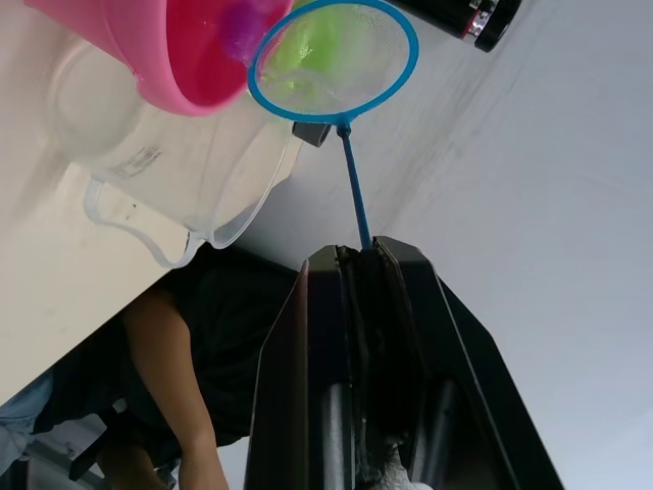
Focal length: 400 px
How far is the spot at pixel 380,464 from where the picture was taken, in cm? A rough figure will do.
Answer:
About 7 cm.
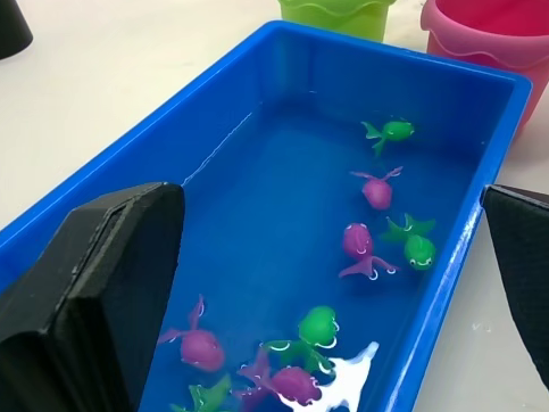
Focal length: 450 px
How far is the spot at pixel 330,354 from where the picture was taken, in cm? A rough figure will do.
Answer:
About 22 cm.
